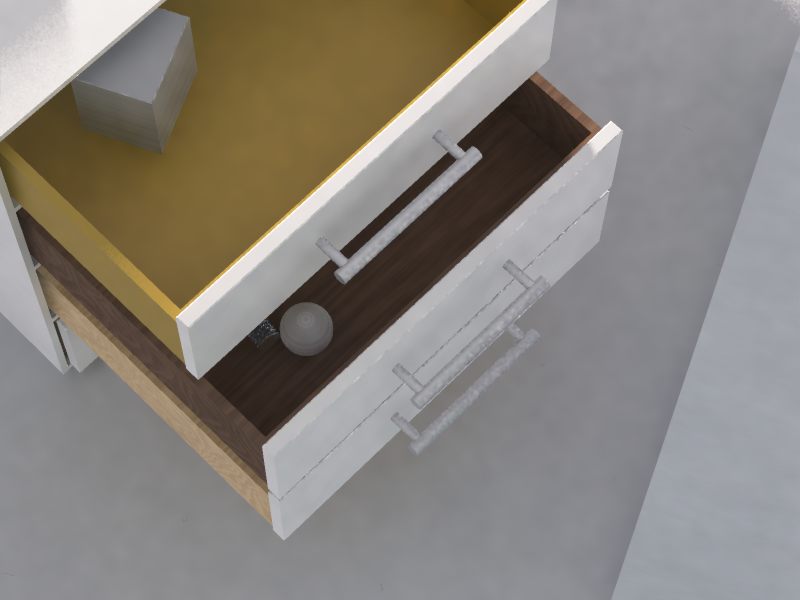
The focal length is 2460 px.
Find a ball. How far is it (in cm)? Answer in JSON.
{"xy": [306, 329], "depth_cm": 180.6}
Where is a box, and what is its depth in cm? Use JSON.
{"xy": [139, 82], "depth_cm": 170.9}
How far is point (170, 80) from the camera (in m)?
1.734
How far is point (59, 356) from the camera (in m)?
2.037
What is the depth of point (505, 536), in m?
2.023
